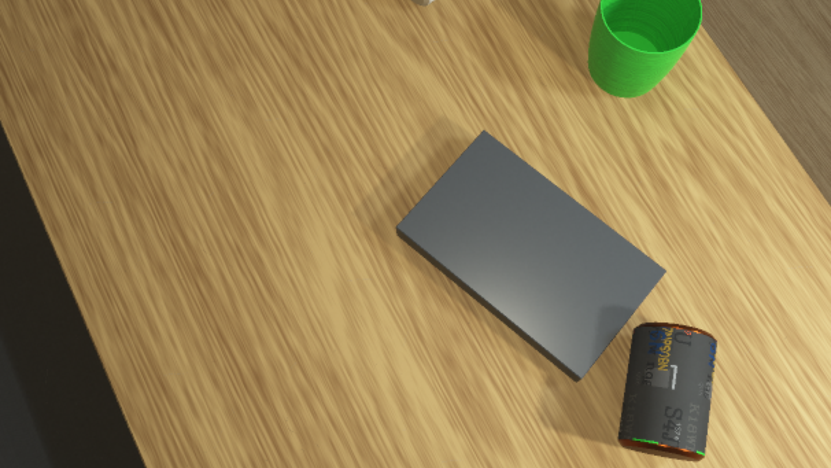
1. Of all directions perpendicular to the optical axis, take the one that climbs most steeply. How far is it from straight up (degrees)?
Around 73 deg.
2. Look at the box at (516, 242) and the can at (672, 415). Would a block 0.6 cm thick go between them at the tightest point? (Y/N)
Y.
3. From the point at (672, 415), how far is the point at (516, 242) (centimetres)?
Around 21.0 cm.
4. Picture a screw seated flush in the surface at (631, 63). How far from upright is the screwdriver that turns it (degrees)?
Around 89 deg.
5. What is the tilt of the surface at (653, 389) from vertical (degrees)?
Around 56 deg.
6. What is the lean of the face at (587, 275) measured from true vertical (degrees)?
Around 90 deg.
